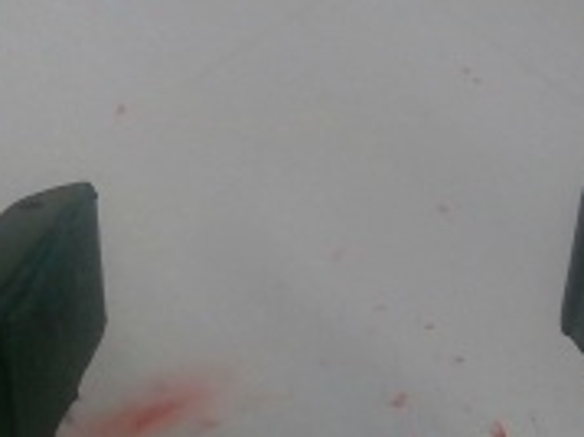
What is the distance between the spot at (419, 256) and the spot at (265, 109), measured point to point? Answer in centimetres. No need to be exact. 7 cm
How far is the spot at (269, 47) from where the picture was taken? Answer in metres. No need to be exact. 0.24 m
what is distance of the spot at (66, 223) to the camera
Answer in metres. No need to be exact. 0.09 m
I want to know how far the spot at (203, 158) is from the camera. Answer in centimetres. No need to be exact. 20 cm
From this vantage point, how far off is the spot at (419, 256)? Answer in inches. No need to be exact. 8 in
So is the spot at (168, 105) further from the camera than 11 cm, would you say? yes
